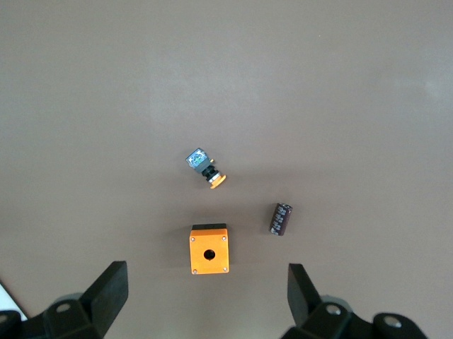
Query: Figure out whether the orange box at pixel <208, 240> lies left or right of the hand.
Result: Left, as far as I can tell.
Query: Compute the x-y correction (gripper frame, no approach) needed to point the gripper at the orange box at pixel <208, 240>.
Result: You'd move 2.3 cm left and 11.2 cm down.
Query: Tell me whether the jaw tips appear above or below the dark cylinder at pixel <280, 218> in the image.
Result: The jaw tips appear below the dark cylinder at pixel <280, 218> in the image.
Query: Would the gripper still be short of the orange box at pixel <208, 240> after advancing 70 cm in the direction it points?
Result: no
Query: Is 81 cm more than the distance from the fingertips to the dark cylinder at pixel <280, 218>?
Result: yes
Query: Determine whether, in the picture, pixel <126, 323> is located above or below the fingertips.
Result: Pixel <126, 323> appears below the fingertips in the picture.
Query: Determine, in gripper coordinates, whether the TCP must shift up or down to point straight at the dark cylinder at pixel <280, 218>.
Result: It's down.
